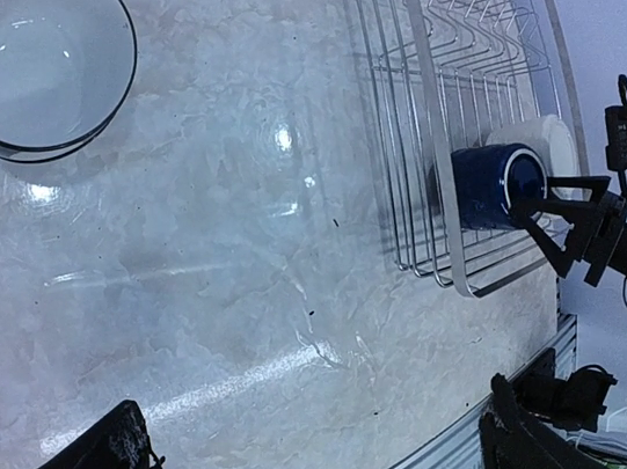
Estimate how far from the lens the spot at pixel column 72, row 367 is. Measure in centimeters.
25.1cm
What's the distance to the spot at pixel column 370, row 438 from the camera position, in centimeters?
39.8cm
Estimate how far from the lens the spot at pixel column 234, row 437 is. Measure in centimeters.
31.8cm
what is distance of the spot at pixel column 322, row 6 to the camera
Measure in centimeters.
35.9cm
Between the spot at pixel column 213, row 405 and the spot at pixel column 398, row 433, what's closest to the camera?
the spot at pixel column 213, row 405
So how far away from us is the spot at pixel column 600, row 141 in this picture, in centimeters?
56.3cm
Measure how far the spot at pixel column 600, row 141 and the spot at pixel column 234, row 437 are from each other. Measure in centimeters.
68.8cm
